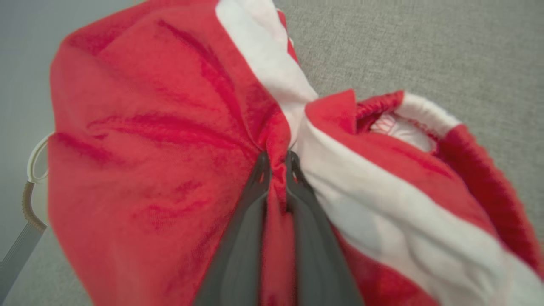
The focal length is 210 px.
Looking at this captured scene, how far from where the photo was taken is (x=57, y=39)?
358 mm

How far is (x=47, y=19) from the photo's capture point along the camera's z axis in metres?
0.333
